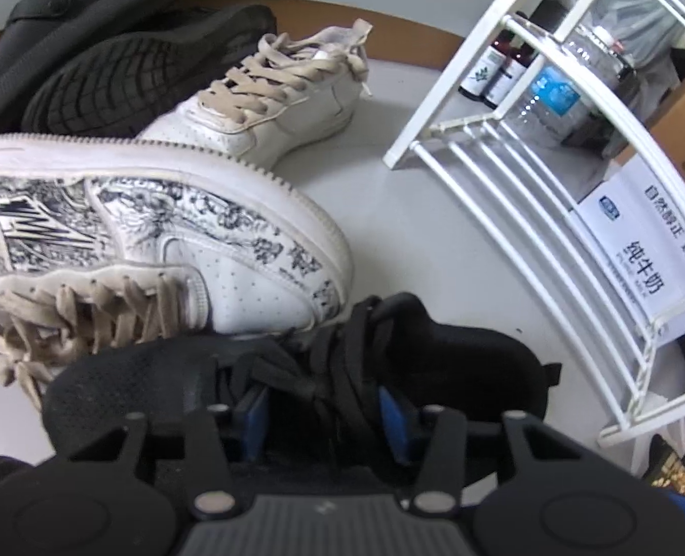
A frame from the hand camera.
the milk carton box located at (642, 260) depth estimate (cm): 43.6
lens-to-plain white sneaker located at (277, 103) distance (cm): 26.5
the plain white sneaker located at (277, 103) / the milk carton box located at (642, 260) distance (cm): 54.2
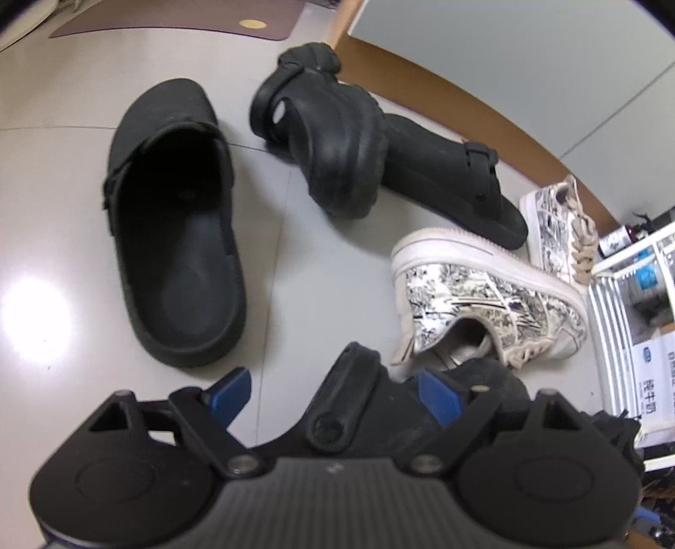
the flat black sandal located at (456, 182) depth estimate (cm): 33.0
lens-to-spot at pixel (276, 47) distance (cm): 39.2
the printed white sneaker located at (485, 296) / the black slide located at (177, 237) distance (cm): 25.2
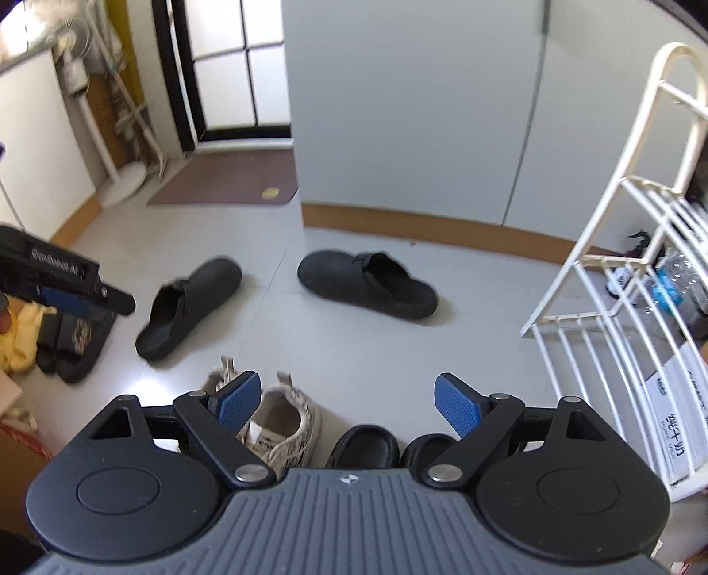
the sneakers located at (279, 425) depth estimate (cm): 44.8
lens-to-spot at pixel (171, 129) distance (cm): 114.4
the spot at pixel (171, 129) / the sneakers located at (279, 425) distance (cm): 135.3
